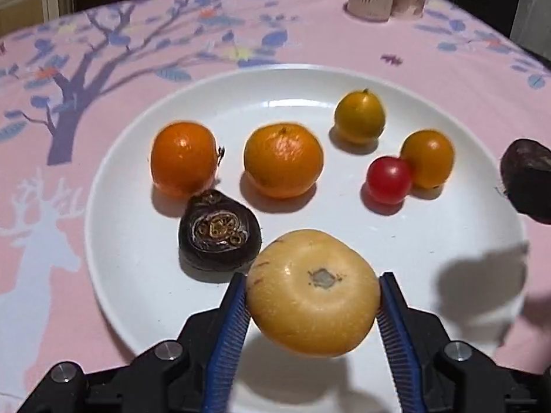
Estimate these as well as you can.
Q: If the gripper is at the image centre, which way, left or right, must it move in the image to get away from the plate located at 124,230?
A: right
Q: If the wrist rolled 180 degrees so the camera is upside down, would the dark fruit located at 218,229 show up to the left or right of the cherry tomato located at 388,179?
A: right
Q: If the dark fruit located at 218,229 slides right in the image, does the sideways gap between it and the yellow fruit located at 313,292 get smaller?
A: yes
